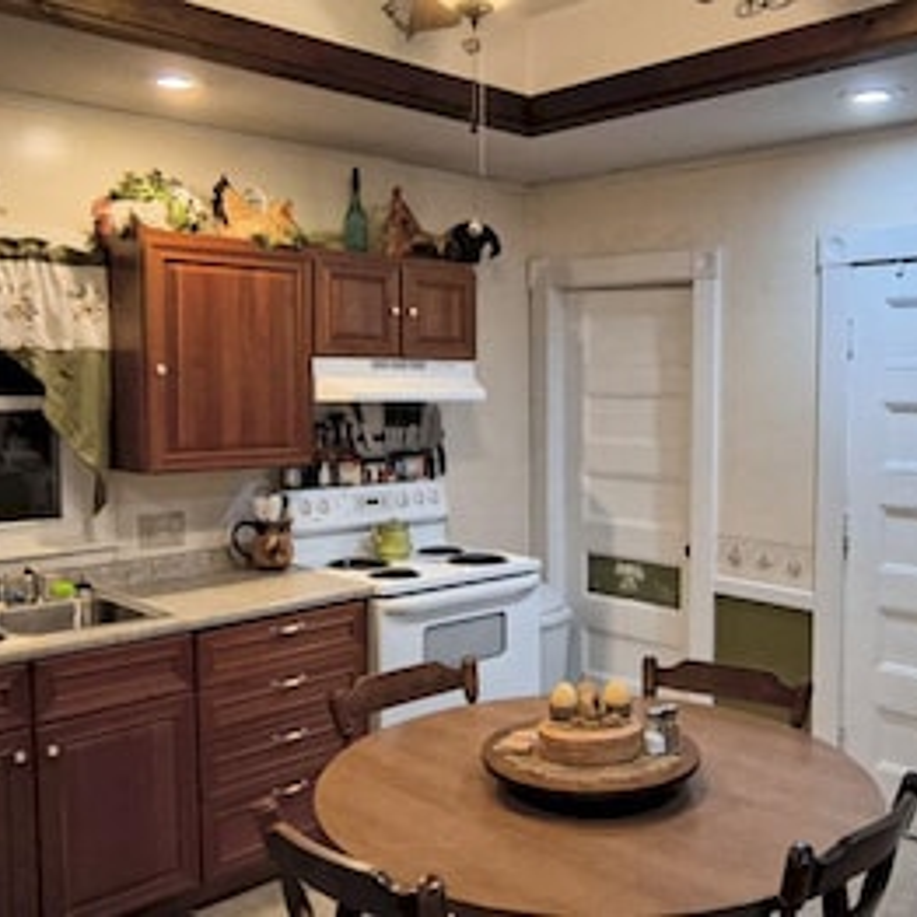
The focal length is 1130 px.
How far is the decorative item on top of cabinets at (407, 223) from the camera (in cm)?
405.1
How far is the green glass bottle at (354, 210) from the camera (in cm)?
398.4
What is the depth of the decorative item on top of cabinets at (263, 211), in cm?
361.9
